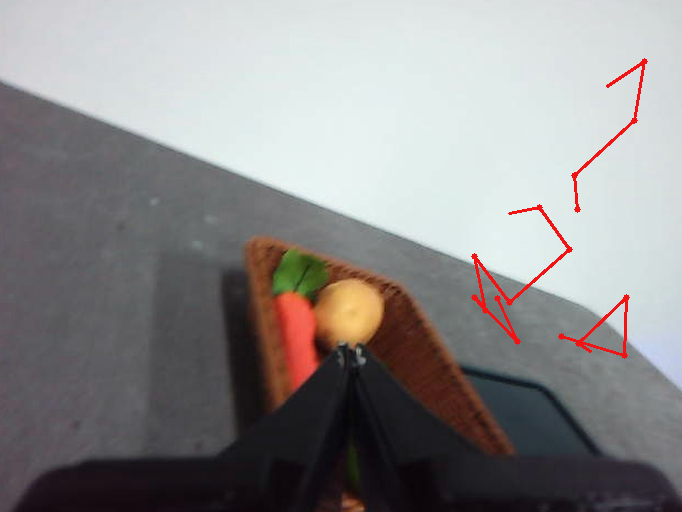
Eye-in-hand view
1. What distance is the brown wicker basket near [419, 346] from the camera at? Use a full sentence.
From where the picture was taken, the brown wicker basket near [419, 346] is about 481 mm away.
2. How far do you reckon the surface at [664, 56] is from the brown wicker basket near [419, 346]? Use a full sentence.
The 3D distance between the surface at [664, 56] and the brown wicker basket near [419, 346] comes to 742 mm.
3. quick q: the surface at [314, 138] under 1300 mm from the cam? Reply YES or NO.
YES
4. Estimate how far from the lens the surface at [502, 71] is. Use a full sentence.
Relative to the camera, the surface at [502, 71] sits at a depth of 807 mm.
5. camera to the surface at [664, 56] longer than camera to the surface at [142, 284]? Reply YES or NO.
YES
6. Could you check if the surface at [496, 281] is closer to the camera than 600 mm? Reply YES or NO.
NO
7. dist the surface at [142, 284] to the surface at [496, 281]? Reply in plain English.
Straight-line distance, the surface at [142, 284] to the surface at [496, 281]: 735 mm.
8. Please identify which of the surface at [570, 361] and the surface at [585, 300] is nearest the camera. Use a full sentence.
In the depth comparison of the surface at [570, 361] and the surface at [585, 300], the closer one is the surface at [570, 361].
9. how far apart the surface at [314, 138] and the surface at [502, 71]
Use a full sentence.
In the real scene, the surface at [314, 138] and the surface at [502, 71] are separated by 321 mm, point to point.
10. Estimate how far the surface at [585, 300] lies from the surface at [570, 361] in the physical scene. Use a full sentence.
The direct distance between the surface at [570, 361] and the surface at [585, 300] works out to 370 mm.
